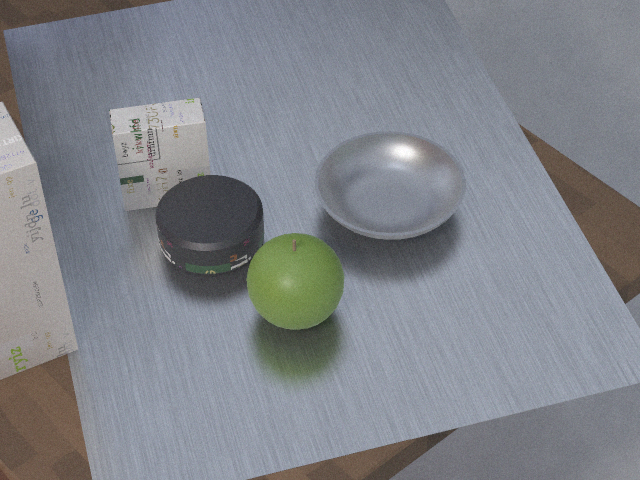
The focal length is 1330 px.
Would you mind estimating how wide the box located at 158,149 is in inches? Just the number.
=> 2.8
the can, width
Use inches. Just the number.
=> 3.3
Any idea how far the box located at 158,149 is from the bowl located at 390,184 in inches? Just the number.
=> 7.7
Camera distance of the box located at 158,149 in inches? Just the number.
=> 41.6
